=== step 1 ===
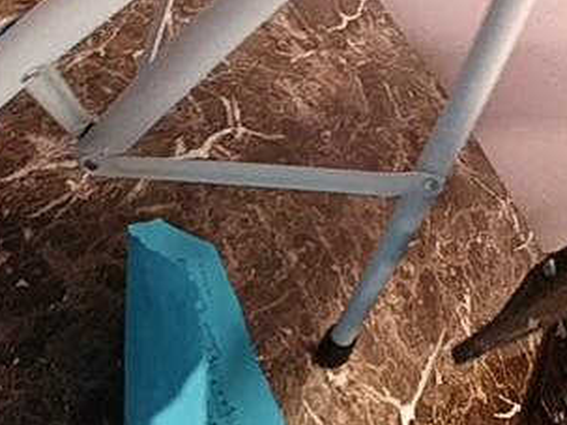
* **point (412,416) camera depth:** 41 centimeters
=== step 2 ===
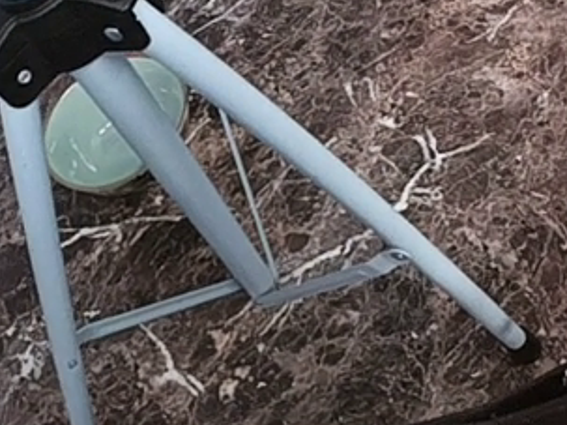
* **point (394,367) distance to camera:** 39 centimeters
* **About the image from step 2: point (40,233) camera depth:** 23 centimeters
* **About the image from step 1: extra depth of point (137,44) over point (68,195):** 9 centimeters
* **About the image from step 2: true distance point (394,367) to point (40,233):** 25 centimeters
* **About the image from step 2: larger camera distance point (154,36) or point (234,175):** point (234,175)
